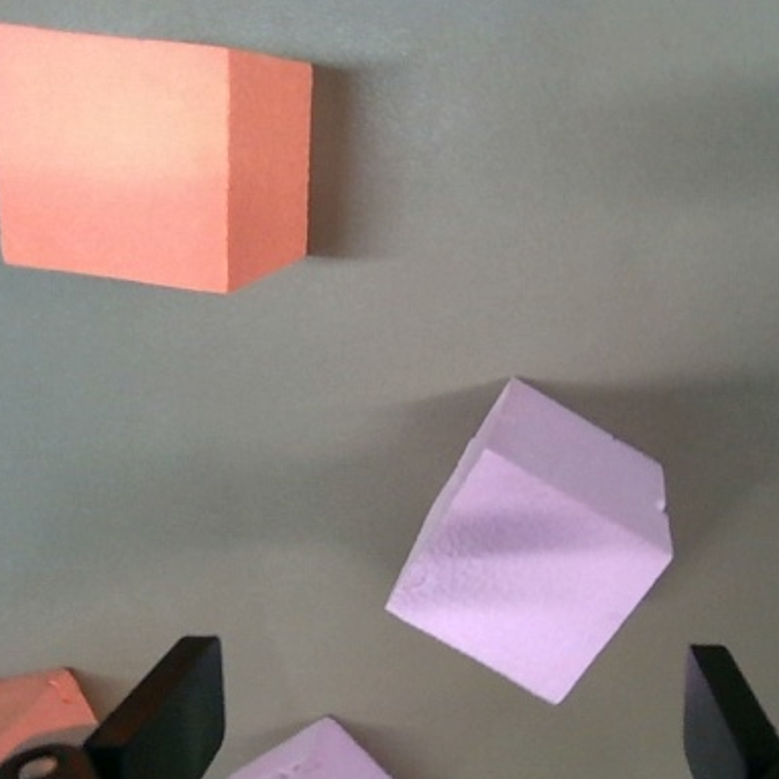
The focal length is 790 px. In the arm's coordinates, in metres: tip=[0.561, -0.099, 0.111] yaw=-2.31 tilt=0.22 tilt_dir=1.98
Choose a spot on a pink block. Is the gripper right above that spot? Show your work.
Pink block: at (542, 546)
Where the gripper would land: (485, 554)
Offset right in the image ≈ 0.016 m
Offset up in the image ≈ 0.004 m
Image right, in the arm's axes = (cos(yaw), sin(yaw)) = (cos(-2.31), sin(-2.31)) = (-0.674, -0.739)
Image up, in the arm's axes = (-sin(yaw), cos(yaw)) = (0.739, -0.674)
Move = offset right · image right + offset up · image up = 0.016 · (-0.674, -0.739) + 0.004 · (0.739, -0.674) = (-0.008, -0.015) m
New position = tip + move = (0.561, -0.099) + (-0.008, -0.015) = (0.553, -0.114) m
Distance to move = √((-0.008)² + (-0.015)²) = 0.017 m
Lined up (within 0.02 m)? 0.017 < 0.02, so yes
